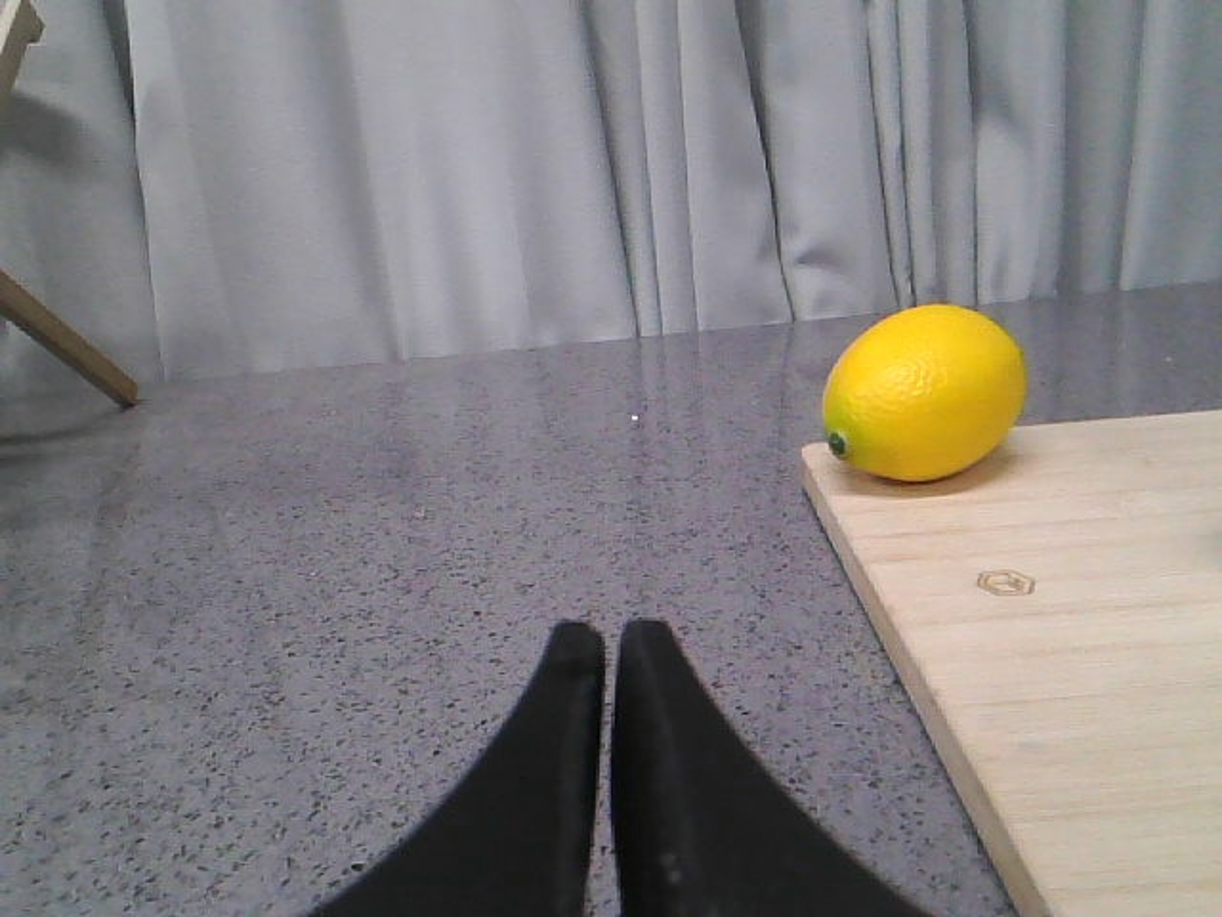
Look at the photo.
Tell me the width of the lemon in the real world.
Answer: 75 mm
